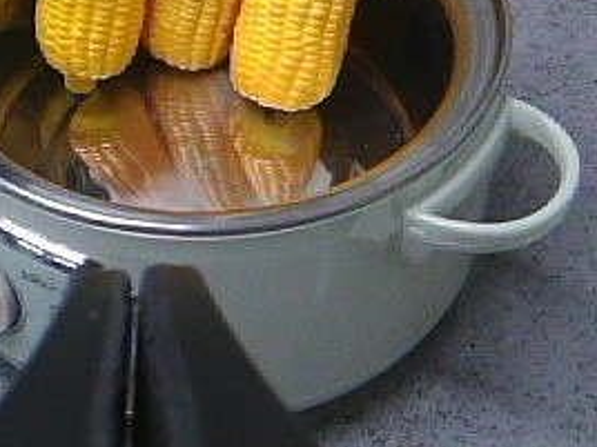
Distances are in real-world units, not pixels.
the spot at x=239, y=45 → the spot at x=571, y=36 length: 22.5 cm
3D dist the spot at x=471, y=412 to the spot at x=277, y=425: 39.1 cm
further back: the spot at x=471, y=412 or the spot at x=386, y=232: The spot at x=471, y=412
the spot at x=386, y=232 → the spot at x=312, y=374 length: 6.9 cm
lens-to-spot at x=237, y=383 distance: 9.3 cm
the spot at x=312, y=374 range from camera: 41.3 cm
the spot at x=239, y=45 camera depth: 48.0 cm
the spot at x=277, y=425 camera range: 8.8 cm
